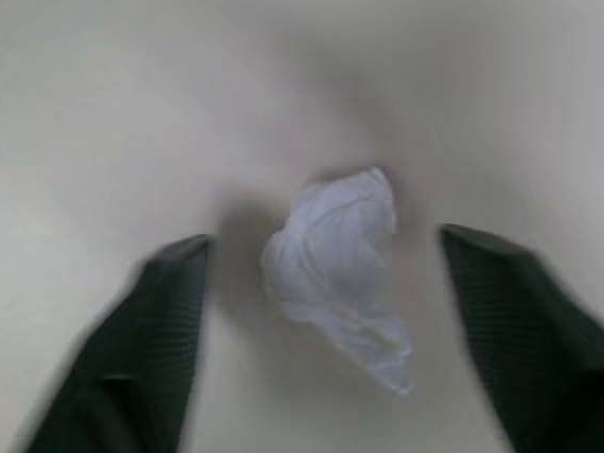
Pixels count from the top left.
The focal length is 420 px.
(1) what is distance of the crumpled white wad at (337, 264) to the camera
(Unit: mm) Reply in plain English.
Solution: Roughly 107 mm.
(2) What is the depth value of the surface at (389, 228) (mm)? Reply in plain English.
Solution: That's 113 mm.
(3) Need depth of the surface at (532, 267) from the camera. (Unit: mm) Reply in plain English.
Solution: I'd estimate 74 mm.
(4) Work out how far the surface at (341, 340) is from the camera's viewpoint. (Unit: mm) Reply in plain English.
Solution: 103 mm.
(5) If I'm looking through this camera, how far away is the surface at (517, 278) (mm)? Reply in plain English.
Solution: Close to 73 mm.
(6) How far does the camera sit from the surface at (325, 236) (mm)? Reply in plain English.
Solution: It's about 109 mm away.
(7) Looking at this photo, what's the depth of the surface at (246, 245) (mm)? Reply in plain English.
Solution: It's about 113 mm away.
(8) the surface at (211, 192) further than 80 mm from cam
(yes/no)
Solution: yes
